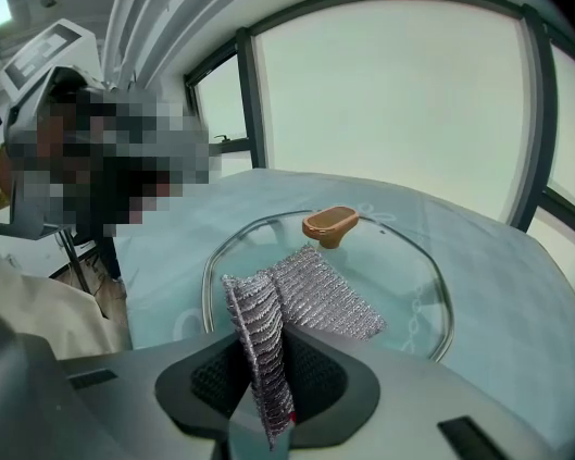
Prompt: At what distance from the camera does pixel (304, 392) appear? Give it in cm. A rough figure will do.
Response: approximately 7 cm

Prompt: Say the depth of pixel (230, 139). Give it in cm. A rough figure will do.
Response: approximately 143 cm

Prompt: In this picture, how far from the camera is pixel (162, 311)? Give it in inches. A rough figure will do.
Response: approximately 6 in

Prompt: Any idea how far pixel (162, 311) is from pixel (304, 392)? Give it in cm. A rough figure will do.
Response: approximately 17 cm

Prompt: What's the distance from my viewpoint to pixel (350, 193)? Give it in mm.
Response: approximately 473 mm

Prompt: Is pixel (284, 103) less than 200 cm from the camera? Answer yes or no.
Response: yes

